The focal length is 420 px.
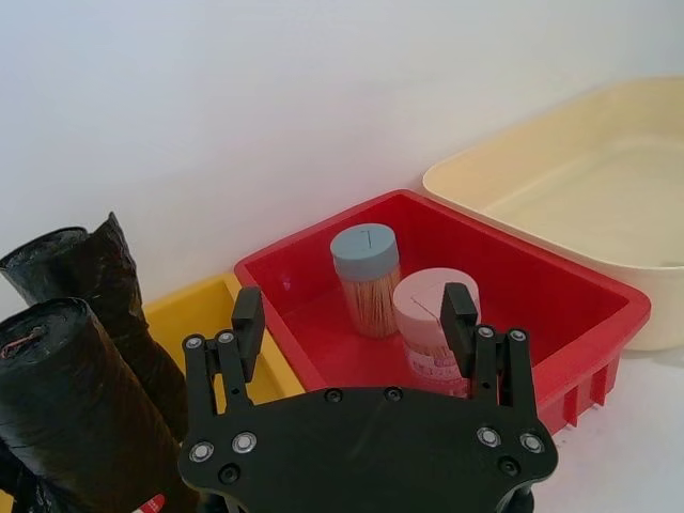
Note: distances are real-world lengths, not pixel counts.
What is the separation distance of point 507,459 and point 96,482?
0.159m

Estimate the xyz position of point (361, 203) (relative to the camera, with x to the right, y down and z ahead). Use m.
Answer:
(0.018, -0.056, 0.409)

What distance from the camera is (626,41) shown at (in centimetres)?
49.8

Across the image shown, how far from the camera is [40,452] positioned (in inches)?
6.05

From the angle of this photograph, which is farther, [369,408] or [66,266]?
[66,266]

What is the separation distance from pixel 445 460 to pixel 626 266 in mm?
200

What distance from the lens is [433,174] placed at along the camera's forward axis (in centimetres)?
41.8

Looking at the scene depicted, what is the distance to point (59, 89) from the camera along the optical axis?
272 mm

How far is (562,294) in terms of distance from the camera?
0.868 feet

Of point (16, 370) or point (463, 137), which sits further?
point (463, 137)

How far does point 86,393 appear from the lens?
0.506 feet

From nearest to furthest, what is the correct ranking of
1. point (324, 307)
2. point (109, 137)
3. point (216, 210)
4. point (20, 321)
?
point (20, 321), point (109, 137), point (216, 210), point (324, 307)

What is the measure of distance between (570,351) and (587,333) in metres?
0.016

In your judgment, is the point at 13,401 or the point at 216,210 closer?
the point at 13,401

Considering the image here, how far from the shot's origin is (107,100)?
286mm

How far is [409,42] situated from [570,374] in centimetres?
30.7

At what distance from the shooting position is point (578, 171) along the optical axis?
500 mm

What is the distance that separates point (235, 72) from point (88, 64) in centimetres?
9.7

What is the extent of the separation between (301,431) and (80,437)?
107 millimetres

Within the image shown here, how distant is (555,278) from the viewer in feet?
0.875

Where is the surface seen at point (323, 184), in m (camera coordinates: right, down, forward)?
(-0.018, -0.070, 0.385)

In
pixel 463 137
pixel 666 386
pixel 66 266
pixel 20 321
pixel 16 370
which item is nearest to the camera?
pixel 16 370

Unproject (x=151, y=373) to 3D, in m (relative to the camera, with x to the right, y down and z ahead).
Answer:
(-0.121, 0.071, 0.265)
